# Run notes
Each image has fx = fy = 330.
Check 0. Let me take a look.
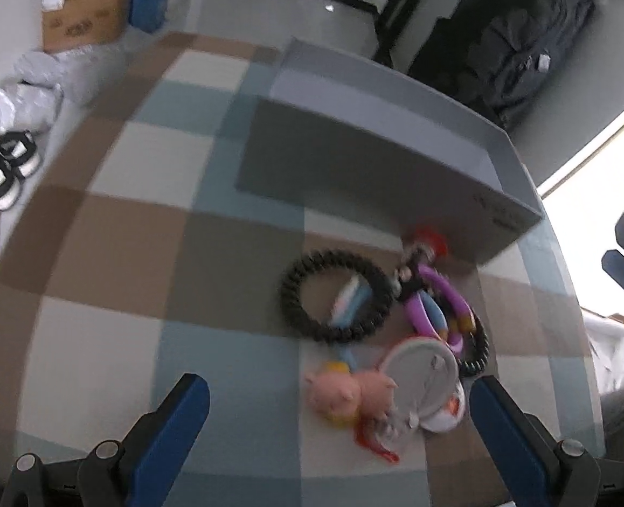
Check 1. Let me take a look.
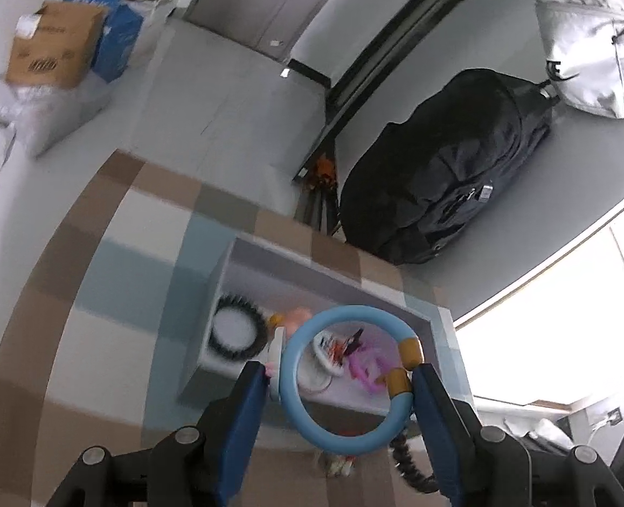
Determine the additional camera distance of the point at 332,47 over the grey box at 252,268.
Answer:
Behind the grey box at 252,268, at a greater camera distance, sits the point at 332,47, by 183.0 centimeters.
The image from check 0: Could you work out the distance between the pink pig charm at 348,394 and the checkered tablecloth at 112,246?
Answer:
The straight-line distance between the pink pig charm at 348,394 and the checkered tablecloth at 112,246 is 12.9 centimeters.
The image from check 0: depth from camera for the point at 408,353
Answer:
The point at 408,353 lies at roughly 13.5 centimeters from the camera.
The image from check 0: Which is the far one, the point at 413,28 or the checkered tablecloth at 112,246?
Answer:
Between the point at 413,28 and the checkered tablecloth at 112,246, the greater distance from the camera belongs to the point at 413,28.
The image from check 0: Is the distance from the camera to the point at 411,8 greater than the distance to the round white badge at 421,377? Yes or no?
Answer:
yes
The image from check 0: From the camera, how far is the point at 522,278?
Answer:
The camera is separated from the point at 522,278 by 23.2 centimeters.
